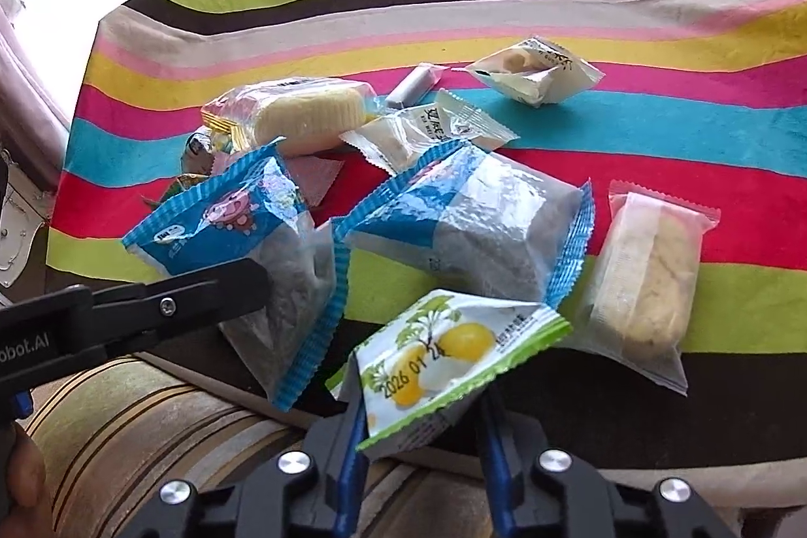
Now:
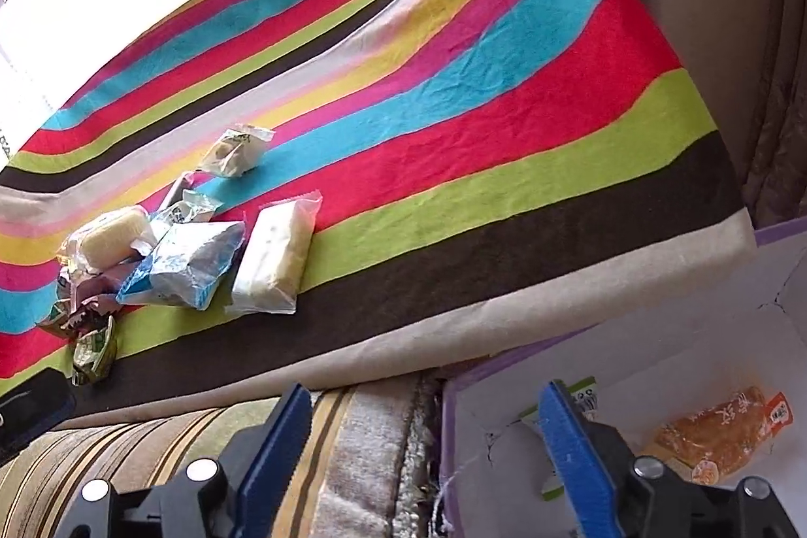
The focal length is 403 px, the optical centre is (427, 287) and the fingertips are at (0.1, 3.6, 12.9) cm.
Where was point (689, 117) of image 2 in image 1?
out of view
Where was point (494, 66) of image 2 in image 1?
out of view
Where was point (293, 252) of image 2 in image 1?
[693, 295]
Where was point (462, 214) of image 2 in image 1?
out of view
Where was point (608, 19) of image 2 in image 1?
out of view
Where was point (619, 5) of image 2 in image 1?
out of view
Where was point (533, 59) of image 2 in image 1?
out of view
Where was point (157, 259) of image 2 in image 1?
[454, 200]
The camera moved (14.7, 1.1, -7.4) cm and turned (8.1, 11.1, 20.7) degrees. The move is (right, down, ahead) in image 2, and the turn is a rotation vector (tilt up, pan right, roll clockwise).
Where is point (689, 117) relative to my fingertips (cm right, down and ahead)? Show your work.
Same point in image 1: out of view, so can't triangulate
Depth by eye ≈ 17.6 cm
Right of the camera ≈ 14.7 cm
Down from the camera ≈ -9.5 cm
From the fingertips = (right, down, depth) − fingertips = (14.7, -9.5, 17.6) − (0.1, 3.6, 12.9) = (14.6, -13.1, 4.7) cm
Between the fingers? no
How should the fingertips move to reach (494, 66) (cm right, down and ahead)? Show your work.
Same point in image 1: out of view, so can't triangulate
Depth by eye ≈ 27.0 cm
Right of the camera ≈ 5.1 cm
Down from the camera ≈ -16.8 cm
From the fingertips = (right, down, depth) − fingertips = (5.1, -16.8, 27.0) − (0.1, 3.6, 12.9) = (5.0, -20.4, 14.1) cm
Between the fingers? no
